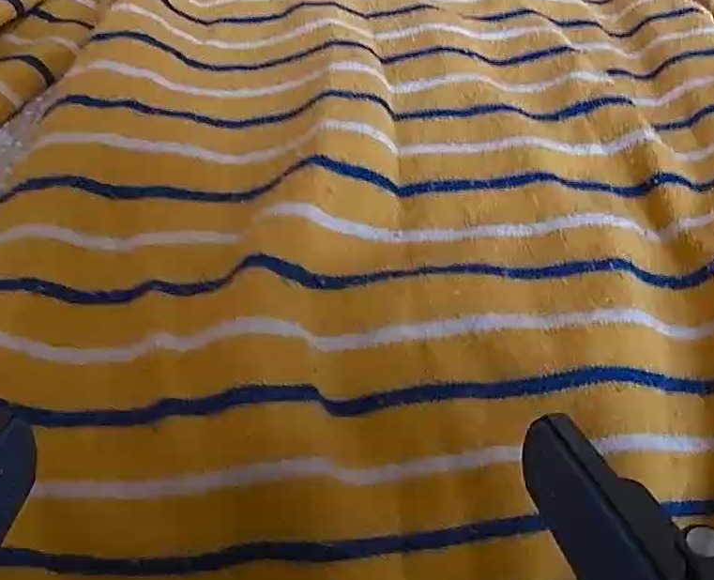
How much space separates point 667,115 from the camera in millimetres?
230

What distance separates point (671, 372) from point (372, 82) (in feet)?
0.50

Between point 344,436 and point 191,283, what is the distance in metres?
0.06

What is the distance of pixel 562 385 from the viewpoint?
0.503ft

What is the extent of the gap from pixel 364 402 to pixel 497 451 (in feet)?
0.13

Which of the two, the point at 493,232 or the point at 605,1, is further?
the point at 605,1

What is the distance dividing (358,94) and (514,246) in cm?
8.2

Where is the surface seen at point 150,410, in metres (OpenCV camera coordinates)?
(-0.053, 0.032, 0.141)

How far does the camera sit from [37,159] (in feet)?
0.58

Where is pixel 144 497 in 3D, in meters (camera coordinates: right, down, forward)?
(-0.052, 0.053, 0.131)

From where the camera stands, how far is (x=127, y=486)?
0.13 metres

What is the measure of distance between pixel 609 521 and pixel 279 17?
25.4 centimetres

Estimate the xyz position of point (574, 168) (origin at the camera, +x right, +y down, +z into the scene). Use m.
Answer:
(0.084, -0.044, 0.205)

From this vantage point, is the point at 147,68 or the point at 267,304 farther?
the point at 147,68

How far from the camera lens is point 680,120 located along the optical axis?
22.5 centimetres

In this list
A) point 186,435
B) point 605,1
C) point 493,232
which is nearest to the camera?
point 186,435

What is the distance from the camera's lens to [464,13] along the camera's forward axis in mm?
269

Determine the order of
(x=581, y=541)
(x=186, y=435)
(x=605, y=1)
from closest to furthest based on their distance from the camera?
1. (x=581, y=541)
2. (x=186, y=435)
3. (x=605, y=1)

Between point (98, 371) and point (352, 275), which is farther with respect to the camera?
point (352, 275)

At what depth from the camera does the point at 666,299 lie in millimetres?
177

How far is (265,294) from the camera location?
0.15 metres

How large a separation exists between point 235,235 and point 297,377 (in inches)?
2.19

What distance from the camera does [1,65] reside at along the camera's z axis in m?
0.22
